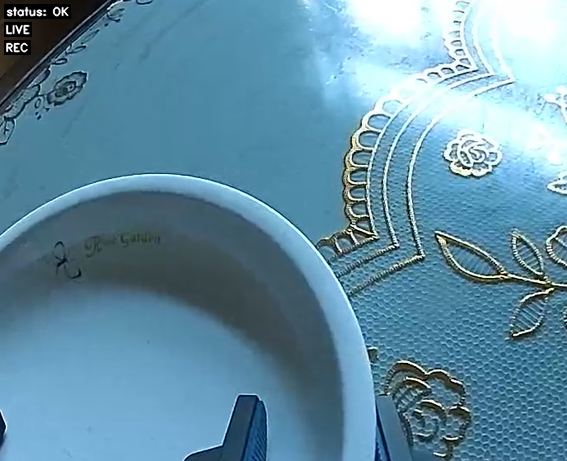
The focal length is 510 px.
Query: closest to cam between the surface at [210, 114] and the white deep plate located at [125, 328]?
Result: The white deep plate located at [125, 328].
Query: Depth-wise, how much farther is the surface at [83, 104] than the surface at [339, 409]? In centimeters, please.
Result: 13.3 centimetres.
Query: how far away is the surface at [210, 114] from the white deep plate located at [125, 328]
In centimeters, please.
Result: 9.9 centimetres.
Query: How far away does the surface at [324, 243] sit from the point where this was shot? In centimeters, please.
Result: 16.2 centimetres.
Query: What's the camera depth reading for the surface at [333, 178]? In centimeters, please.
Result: 17.6 centimetres.
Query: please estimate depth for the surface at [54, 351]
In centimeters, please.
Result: 15.4 centimetres.
